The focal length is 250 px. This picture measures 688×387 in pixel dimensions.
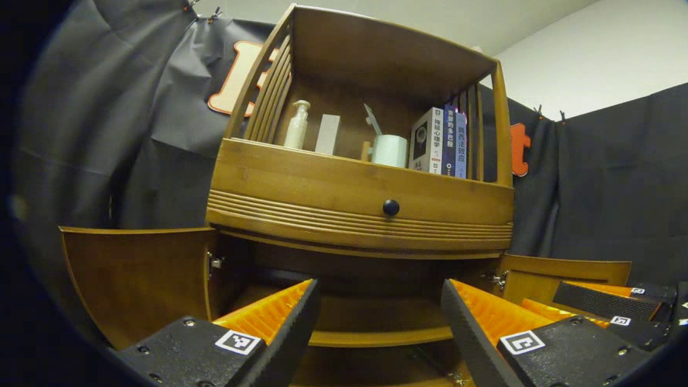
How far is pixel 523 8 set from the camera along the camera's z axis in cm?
130.9

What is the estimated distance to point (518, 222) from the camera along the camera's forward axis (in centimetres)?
92.0

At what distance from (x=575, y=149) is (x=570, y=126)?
18.1cm

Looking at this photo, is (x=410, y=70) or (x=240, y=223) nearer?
(x=240, y=223)

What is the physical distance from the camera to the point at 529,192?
93.2 cm

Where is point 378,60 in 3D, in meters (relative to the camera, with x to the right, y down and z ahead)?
(0.085, -0.430, 0.615)

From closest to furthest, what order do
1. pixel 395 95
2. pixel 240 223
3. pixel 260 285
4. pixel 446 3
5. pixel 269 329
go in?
pixel 269 329, pixel 240 223, pixel 260 285, pixel 395 95, pixel 446 3

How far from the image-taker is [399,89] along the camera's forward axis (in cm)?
74.4

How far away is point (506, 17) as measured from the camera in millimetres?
1524

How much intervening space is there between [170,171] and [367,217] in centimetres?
62.7

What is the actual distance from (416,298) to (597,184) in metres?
1.033

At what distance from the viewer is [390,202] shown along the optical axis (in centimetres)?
35.6

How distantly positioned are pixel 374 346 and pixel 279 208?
337 millimetres

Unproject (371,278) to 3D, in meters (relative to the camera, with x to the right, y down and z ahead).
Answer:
(0.074, 0.295, 0.719)

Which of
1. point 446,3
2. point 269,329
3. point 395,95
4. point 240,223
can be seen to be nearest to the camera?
point 269,329

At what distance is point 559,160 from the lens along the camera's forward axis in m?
0.947

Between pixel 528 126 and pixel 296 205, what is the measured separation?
4.106ft

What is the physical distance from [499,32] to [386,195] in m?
2.901

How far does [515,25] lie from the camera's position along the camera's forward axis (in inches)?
62.27

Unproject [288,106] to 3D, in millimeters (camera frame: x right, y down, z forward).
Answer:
(-182, -303, 728)

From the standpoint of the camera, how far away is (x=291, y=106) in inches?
28.69

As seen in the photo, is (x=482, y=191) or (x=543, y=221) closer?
(x=482, y=191)

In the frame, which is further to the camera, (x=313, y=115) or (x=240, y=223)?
(x=313, y=115)
